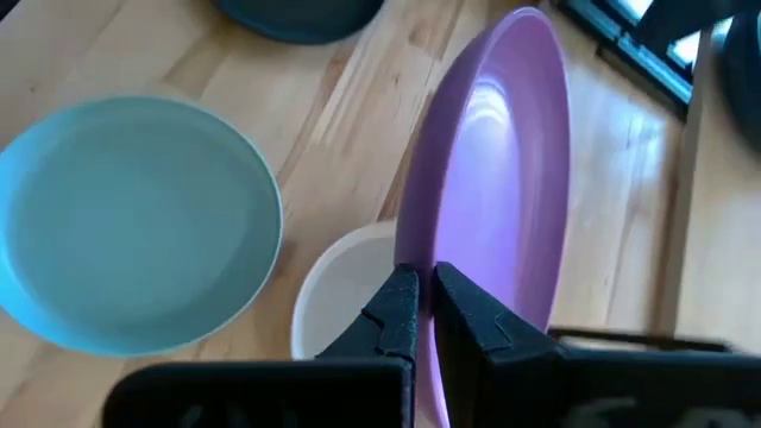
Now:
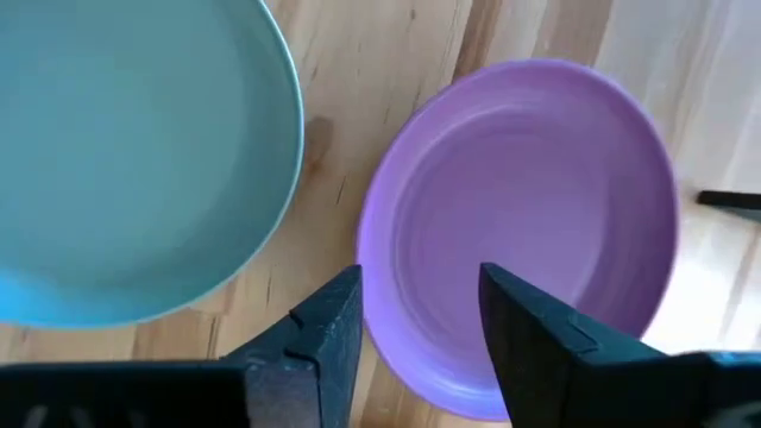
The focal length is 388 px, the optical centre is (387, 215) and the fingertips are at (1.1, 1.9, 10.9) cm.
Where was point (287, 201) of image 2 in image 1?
[265, 278]
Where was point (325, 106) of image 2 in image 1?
[293, 232]
